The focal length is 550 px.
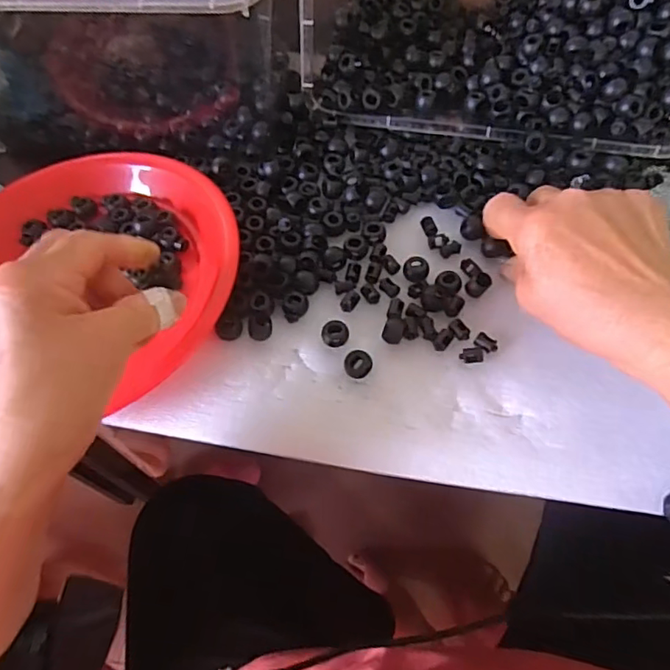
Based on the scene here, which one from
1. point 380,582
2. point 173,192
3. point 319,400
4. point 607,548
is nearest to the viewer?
point 319,400

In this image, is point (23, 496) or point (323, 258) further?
point (323, 258)

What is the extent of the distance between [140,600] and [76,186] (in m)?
0.40

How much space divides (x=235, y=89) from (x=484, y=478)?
0.34m

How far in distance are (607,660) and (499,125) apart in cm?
44.7

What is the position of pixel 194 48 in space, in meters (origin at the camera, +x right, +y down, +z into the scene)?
(-0.117, -0.240, 0.462)

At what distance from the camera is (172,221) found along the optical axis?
0.41m

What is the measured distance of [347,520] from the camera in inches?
41.53

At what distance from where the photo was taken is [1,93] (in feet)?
1.58

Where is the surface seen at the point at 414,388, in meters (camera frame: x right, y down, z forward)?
(0.050, 0.033, 0.346)

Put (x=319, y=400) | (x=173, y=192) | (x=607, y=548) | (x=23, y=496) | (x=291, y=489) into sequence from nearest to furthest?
(x=23, y=496), (x=319, y=400), (x=173, y=192), (x=607, y=548), (x=291, y=489)

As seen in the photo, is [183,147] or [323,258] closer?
[323,258]

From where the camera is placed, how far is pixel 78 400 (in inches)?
9.44

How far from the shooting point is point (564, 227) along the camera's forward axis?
0.932ft

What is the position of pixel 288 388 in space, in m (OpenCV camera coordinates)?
(-0.029, 0.034, 0.354)

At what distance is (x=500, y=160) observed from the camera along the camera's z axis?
41.6 cm

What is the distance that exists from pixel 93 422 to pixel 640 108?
40.8cm

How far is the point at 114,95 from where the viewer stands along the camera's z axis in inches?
17.92

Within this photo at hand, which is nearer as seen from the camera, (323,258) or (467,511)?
(323,258)

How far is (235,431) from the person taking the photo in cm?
34.1

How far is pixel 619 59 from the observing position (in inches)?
15.74

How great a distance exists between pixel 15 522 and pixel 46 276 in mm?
105

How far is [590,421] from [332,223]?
0.21 metres
